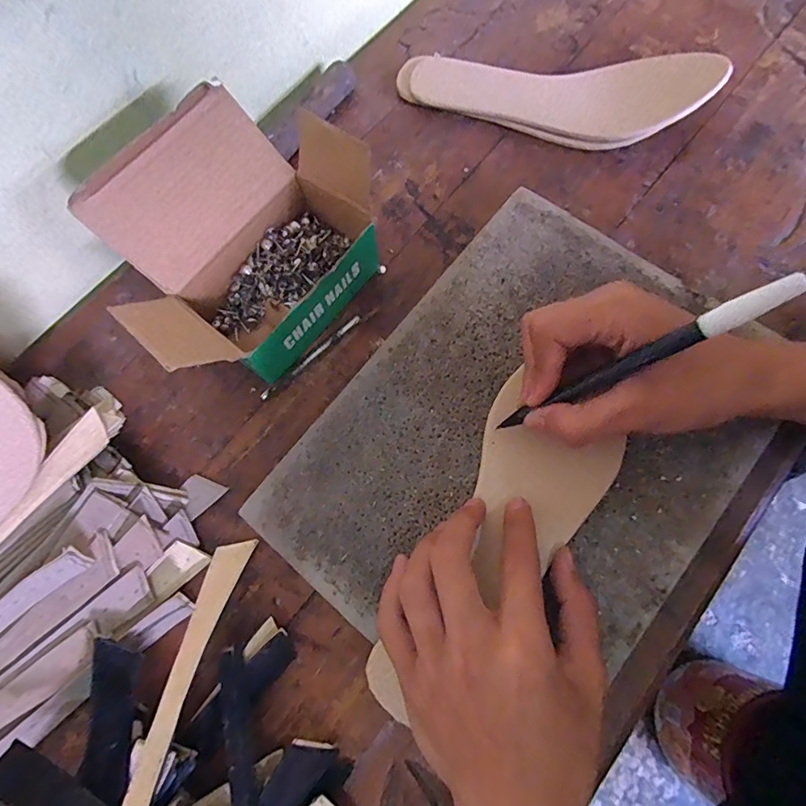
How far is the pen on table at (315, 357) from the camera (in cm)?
32.6
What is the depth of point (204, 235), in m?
0.257
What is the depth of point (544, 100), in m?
0.347
